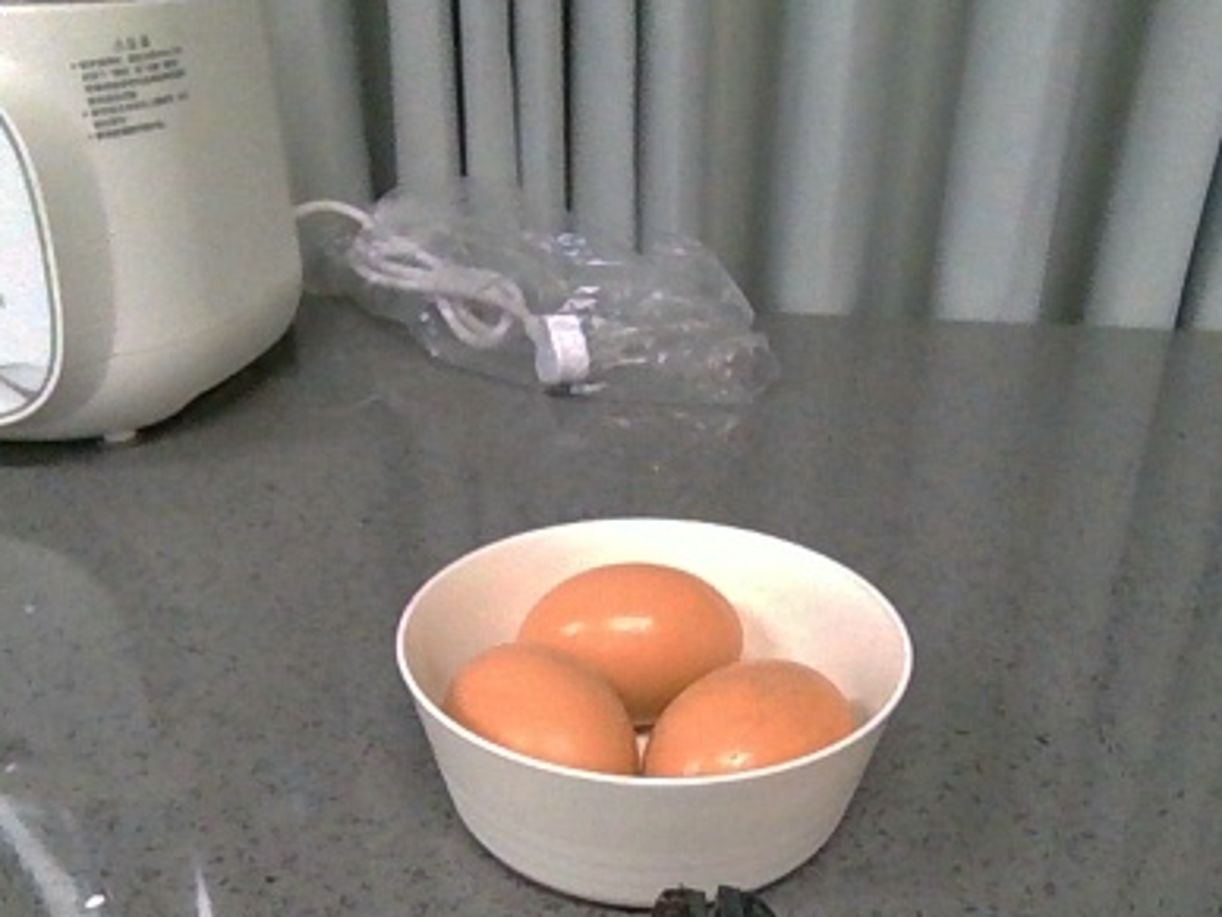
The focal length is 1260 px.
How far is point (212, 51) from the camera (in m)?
0.477
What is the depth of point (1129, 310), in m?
0.677
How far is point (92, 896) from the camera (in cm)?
28.1
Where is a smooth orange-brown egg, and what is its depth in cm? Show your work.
Position in the image: (748, 716)
Endpoints: (653, 731), (846, 699)
Size in pixels = √((846 - 653)² + (731 - 699)²) = 196 px
True size ≈ 4.3 cm
Depth = focal length × true size / size in pixels = 1260 × 4.3 / 196 = 27.6 cm
